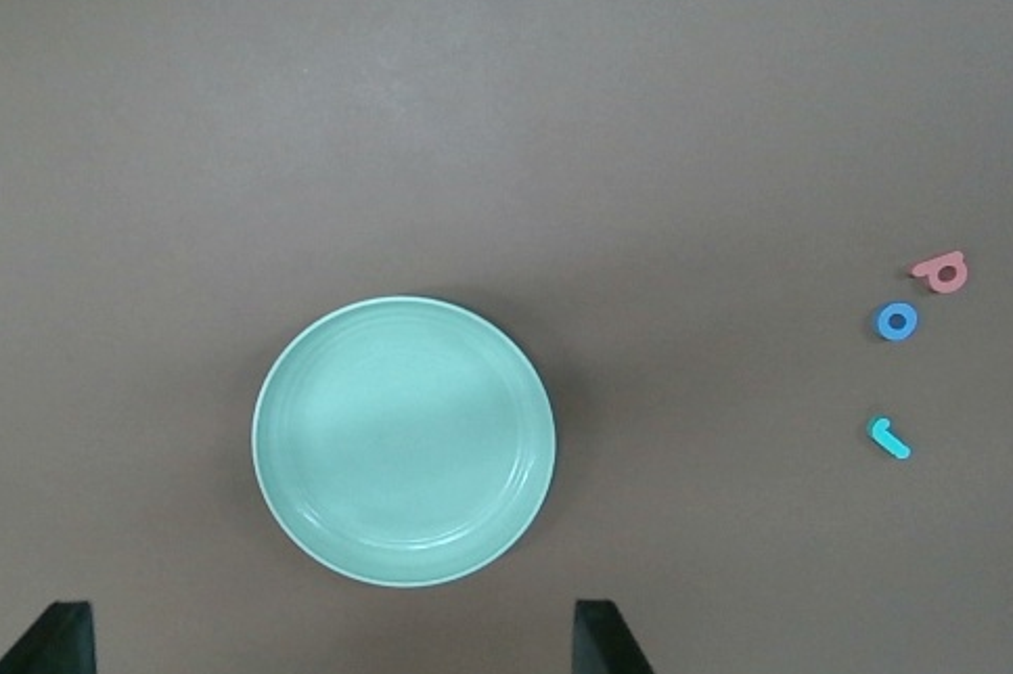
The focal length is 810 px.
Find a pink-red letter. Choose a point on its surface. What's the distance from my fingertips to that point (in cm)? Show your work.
Where the fingertips would meet: at (336, 619), depth ~ 16.4 cm
Pink-red letter: at (940, 273), depth ~ 51.6 cm
Ahead = object depth - fingertip depth = 51.6 - 16.4 = 35.2 cm
Right of the fingertips ~ 36.5 cm
Down from the fingertips ~ -8.8 cm
Distance = sqrt(ahead**2 + right**2 + down**2) = sqrt(35.2**2 + 36.5**2 + (-8.8)**2) = 51.5 cm
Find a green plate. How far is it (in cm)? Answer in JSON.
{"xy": [402, 440], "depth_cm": 54.9}
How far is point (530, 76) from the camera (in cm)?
51.2
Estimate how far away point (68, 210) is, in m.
0.539
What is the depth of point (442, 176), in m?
0.524
